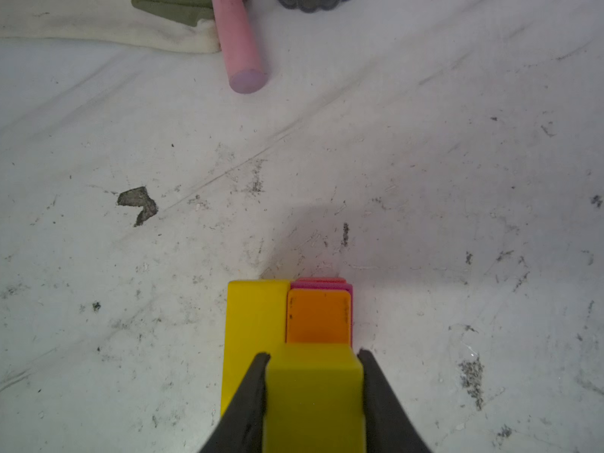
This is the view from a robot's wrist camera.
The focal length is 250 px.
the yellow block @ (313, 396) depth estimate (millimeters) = 77
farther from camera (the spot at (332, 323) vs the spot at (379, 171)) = spot at (379, 171)
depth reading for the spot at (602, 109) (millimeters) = 172
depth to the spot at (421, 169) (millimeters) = 178
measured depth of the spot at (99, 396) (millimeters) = 180
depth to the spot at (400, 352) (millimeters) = 166
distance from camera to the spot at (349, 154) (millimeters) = 184
